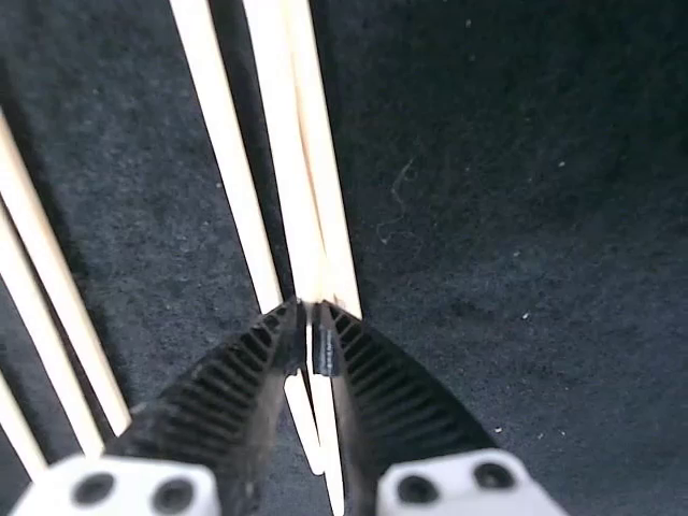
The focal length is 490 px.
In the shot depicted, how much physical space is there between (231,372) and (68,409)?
0.292 ft

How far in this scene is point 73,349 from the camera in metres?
0.144

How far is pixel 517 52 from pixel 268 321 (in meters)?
0.080

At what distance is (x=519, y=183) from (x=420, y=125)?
0.088 ft

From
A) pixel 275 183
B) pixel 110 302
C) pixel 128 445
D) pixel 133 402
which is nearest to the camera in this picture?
pixel 128 445

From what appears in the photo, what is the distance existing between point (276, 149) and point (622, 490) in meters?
0.181

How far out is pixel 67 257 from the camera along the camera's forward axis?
0.409 feet

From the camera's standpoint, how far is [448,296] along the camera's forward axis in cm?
13.0

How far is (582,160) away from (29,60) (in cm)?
11.7

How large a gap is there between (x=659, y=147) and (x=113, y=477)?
12.1cm

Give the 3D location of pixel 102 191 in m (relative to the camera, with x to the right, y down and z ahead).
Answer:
(-0.055, -0.014, 0.114)

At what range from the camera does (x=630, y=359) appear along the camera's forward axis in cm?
14.3

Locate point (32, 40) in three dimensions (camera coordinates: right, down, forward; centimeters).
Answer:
(-6.0, -4.1, 9.6)

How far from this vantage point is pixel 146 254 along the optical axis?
12.4cm

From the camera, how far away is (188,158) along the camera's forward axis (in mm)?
109

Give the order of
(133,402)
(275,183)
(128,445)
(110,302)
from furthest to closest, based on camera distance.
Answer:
(133,402), (110,302), (275,183), (128,445)

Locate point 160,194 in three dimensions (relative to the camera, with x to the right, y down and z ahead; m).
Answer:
(-0.041, -0.013, 0.114)

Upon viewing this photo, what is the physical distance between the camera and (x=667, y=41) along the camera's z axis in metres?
0.093

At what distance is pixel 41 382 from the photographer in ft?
0.499

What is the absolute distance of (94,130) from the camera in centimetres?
10.6

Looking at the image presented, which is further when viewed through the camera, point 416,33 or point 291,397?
point 291,397

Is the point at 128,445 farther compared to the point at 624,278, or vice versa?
the point at 624,278

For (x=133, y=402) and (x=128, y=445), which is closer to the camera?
(x=128, y=445)
